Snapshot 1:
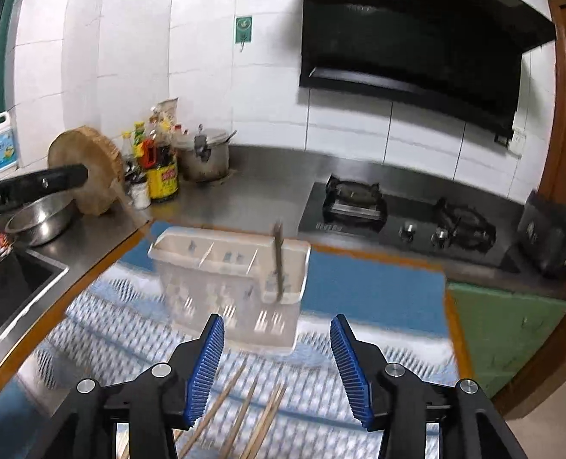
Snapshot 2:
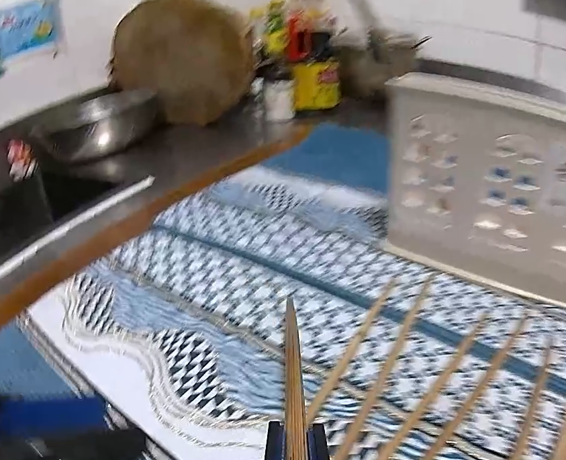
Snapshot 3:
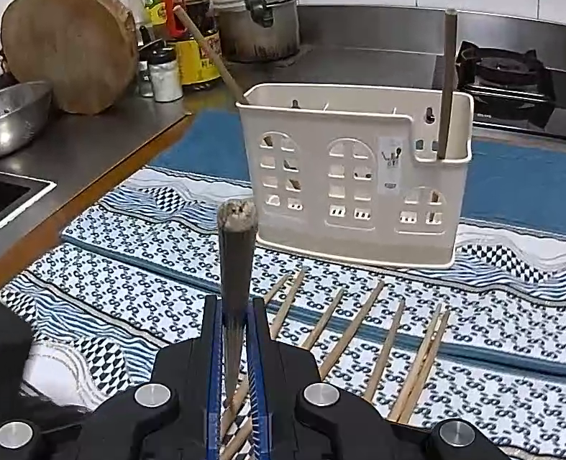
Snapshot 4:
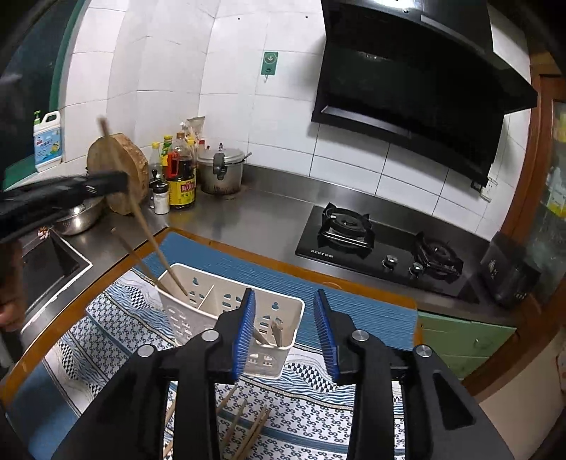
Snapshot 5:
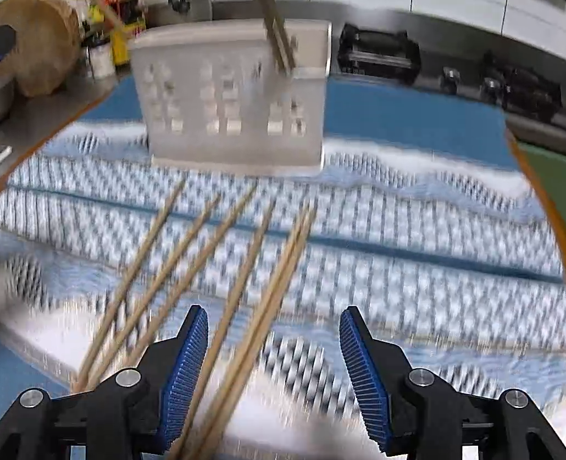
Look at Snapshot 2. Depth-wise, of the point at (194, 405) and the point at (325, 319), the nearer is the point at (194, 405).
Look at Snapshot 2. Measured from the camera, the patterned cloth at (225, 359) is 248 mm away.
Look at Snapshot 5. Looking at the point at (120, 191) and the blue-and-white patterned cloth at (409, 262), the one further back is the point at (120, 191).
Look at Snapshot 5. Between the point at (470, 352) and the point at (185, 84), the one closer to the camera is the point at (470, 352).
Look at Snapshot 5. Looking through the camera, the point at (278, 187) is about 327 mm away.
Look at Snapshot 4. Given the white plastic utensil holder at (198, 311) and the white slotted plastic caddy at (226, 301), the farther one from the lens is the white slotted plastic caddy.
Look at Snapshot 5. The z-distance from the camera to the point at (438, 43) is 891 mm.
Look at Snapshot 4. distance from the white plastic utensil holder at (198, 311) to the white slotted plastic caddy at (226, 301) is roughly 73 mm
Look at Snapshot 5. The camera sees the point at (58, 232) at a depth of 286 mm.
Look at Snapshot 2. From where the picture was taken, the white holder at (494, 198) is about 269 mm away.
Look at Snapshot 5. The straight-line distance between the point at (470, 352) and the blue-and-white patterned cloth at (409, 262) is 89 mm.
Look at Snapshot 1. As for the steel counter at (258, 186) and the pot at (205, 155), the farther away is the steel counter.
